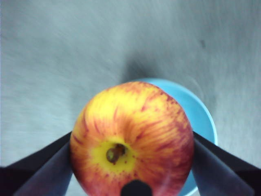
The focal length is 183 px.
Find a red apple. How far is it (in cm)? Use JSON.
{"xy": [132, 141], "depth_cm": 8.3}
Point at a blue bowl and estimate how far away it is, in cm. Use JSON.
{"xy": [196, 107], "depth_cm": 18.0}
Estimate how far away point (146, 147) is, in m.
0.082
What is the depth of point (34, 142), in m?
0.231
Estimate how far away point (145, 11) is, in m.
0.223
